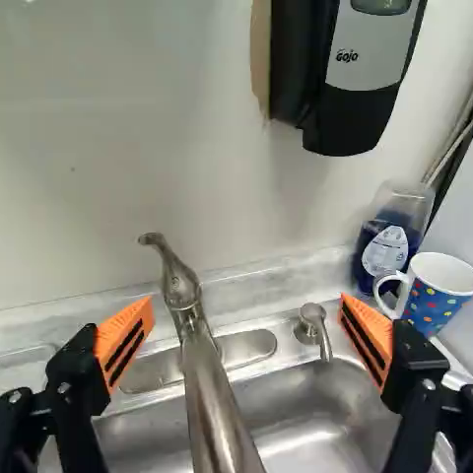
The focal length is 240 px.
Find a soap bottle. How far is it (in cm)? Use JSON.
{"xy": [395, 224], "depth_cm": 36.1}
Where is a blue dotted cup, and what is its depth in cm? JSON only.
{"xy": [439, 283], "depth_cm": 33.3}
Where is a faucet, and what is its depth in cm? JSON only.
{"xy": [222, 445], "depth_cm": 14.8}
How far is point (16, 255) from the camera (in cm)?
31.9
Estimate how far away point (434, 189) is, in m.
0.39
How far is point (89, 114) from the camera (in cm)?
25.1
